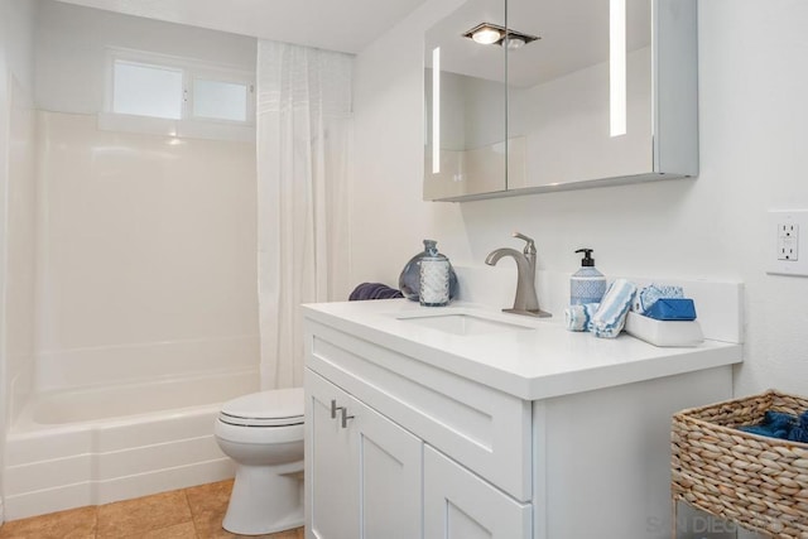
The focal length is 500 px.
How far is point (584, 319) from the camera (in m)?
1.20
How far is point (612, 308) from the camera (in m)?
1.11
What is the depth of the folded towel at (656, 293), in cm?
110.5
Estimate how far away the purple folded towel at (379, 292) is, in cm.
222.3
